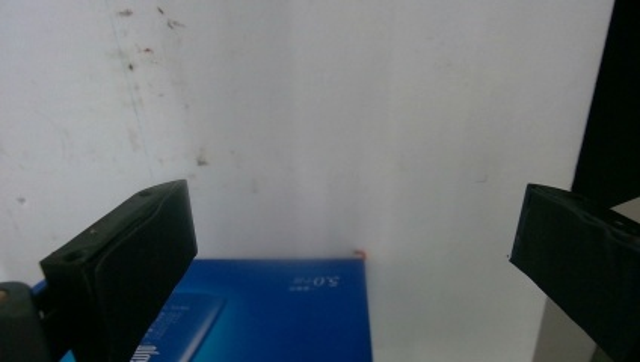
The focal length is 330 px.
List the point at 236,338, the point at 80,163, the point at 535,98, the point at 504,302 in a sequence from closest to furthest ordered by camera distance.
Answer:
the point at 236,338 < the point at 535,98 < the point at 80,163 < the point at 504,302

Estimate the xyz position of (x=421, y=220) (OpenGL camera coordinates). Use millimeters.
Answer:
(74, -29, -240)

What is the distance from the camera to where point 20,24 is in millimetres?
208

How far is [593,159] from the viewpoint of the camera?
0.250 metres

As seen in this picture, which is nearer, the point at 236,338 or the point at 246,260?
the point at 236,338

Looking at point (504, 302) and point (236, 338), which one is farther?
point (504, 302)

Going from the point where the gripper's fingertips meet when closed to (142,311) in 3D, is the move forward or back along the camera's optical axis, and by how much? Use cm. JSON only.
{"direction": "back", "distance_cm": 4.4}

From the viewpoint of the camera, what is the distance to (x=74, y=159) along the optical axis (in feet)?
0.785

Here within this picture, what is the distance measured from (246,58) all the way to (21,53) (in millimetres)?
150

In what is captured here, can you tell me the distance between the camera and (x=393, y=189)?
9.14 inches

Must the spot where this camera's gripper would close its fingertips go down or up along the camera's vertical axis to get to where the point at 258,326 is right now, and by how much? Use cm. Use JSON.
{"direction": "down", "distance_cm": 7.8}

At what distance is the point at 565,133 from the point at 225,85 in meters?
0.223

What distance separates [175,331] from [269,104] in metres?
0.149

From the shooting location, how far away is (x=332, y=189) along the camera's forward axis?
0.770ft

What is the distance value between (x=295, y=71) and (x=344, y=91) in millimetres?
34

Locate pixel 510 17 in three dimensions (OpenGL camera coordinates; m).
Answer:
(0.111, 0.096, -0.190)

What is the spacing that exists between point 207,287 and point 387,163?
15.1 centimetres

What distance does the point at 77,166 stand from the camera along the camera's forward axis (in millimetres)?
242

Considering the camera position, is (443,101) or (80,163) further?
(80,163)

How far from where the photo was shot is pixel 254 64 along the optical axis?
8.18 inches

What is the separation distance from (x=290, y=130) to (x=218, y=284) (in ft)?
0.390

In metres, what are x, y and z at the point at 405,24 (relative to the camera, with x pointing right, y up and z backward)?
(0.051, 0.093, -0.195)

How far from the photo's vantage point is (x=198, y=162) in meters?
0.234

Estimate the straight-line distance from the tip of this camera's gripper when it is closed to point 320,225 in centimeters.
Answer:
13.5

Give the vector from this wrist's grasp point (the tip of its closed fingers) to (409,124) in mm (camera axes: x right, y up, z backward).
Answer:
(49, 45, -102)

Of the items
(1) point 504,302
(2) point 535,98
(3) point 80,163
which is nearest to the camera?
(2) point 535,98

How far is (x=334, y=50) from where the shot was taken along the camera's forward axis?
0.202m
